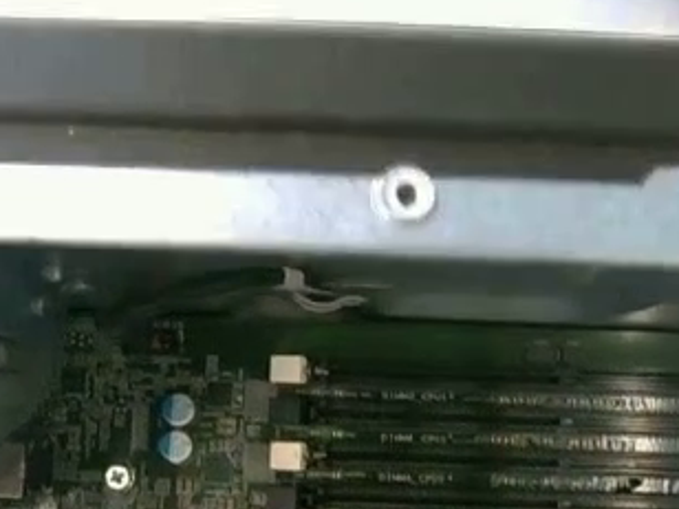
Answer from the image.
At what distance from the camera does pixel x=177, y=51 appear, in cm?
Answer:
7.4
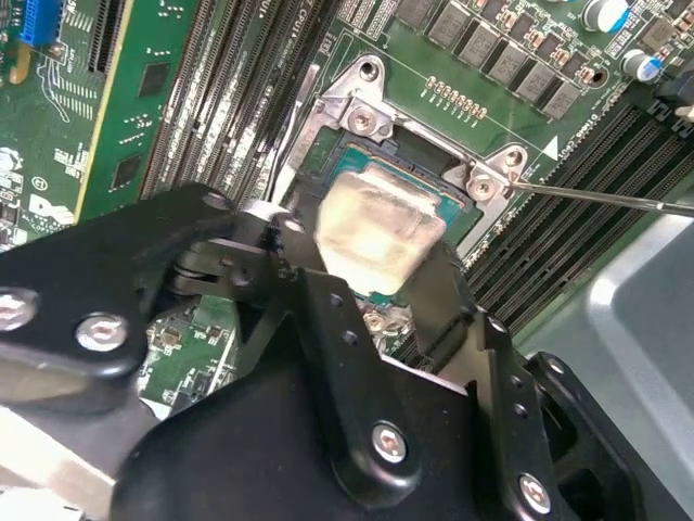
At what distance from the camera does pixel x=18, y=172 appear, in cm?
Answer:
14.7
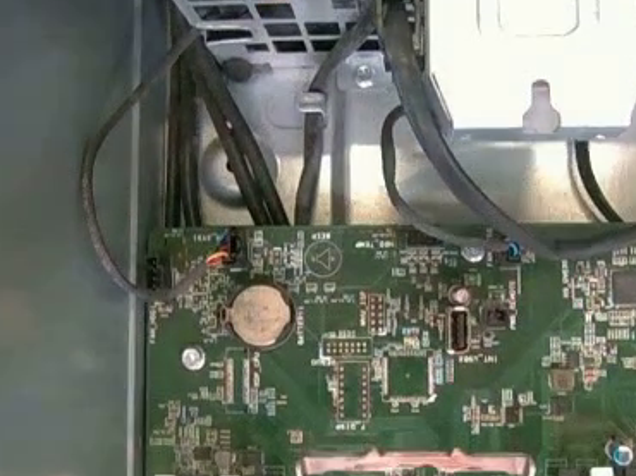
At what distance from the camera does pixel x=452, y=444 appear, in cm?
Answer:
21.8
